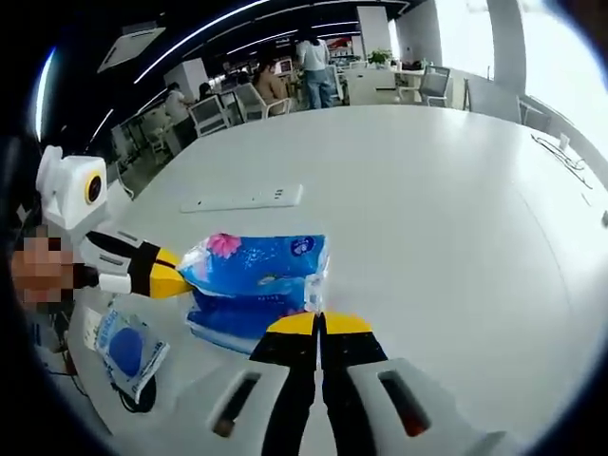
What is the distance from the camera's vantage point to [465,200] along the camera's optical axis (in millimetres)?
253

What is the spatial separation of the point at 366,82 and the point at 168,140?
3.75 m

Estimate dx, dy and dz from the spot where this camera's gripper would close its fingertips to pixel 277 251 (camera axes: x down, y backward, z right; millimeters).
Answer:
(-31, -42, -41)

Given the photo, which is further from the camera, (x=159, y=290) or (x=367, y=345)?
(x=159, y=290)

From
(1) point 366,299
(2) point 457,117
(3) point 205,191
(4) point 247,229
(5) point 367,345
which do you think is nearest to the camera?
(5) point 367,345

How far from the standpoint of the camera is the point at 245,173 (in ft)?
1.44

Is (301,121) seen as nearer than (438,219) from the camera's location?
No

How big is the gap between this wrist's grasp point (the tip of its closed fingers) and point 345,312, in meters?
0.07

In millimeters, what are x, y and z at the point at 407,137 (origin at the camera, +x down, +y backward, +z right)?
(-212, -428, 234)

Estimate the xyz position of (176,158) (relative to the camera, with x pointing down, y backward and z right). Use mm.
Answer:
(-311, -766, -660)

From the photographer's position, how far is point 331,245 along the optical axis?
0.25 m

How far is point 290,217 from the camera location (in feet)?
0.99

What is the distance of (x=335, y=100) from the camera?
2.37m

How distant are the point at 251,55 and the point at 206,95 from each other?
1051mm

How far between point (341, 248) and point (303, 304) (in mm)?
130

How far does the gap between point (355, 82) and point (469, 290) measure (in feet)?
9.31

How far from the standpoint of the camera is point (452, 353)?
0.12 m

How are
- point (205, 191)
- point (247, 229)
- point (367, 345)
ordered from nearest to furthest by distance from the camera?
1. point (367, 345)
2. point (247, 229)
3. point (205, 191)

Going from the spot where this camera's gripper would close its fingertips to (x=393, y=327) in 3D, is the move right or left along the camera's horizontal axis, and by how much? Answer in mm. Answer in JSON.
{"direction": "right", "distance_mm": 67}

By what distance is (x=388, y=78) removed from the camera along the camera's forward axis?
2196 millimetres

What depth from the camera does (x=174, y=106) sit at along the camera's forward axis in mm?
2343

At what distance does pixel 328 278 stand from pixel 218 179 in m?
0.39

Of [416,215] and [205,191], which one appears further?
[205,191]

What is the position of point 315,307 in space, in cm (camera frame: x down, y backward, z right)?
(5.4, -11.9, 0.2)

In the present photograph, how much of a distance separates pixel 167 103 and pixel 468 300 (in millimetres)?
3987

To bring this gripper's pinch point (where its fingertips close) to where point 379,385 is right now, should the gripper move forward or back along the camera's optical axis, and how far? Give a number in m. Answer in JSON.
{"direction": "back", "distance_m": 0.084}

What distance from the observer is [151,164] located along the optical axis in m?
3.47
